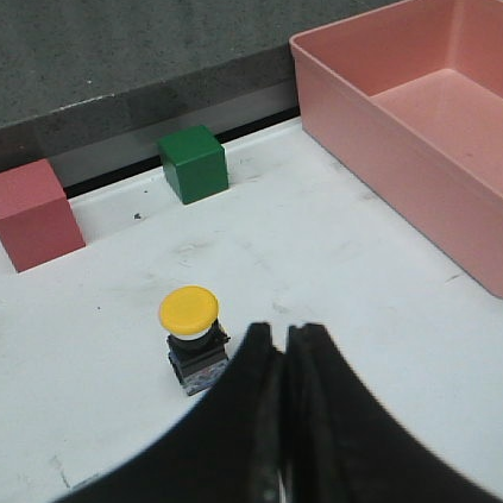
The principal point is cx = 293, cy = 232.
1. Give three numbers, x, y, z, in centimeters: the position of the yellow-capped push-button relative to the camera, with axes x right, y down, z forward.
[-6.7, 5.1, 37.0]
